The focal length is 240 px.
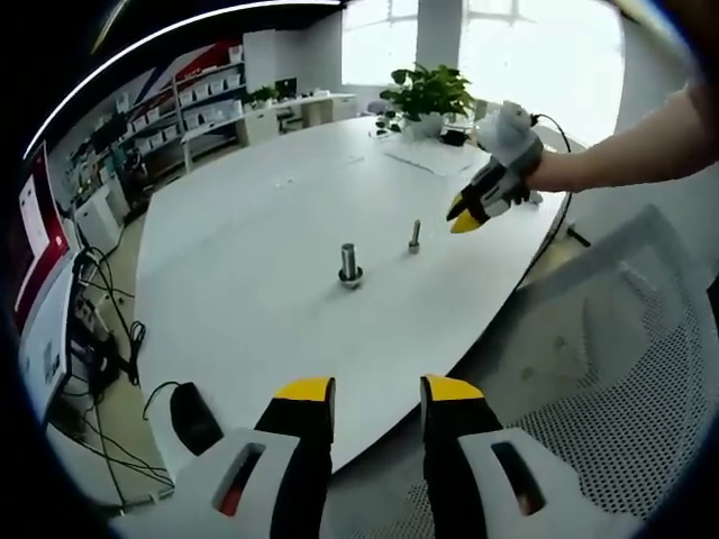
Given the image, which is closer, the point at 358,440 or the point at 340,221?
the point at 358,440

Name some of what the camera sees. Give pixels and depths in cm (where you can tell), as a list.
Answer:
- shelves (185,107)
- larger stud (349,265): 32.0 cm

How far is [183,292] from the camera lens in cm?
33.0

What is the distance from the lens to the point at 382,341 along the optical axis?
0.290 metres

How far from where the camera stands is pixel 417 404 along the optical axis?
0.772 feet

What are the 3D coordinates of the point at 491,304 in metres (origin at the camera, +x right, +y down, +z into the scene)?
(0.177, 0.048, 0.326)

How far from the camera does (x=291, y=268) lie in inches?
14.67

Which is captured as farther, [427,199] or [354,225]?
[427,199]

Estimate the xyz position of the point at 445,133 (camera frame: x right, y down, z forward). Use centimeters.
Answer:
(34.1, -67.0, 96.2)

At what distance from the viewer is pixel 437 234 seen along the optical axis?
437 millimetres

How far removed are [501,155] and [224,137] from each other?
213.99 inches

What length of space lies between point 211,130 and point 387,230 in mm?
5283

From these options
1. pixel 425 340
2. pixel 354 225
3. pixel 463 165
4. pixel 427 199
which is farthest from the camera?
pixel 463 165

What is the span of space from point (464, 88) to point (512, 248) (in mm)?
842

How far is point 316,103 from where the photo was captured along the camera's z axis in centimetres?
279.4

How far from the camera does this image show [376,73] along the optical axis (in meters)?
2.695

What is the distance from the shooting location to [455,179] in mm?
619

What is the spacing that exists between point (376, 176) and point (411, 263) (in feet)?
1.094
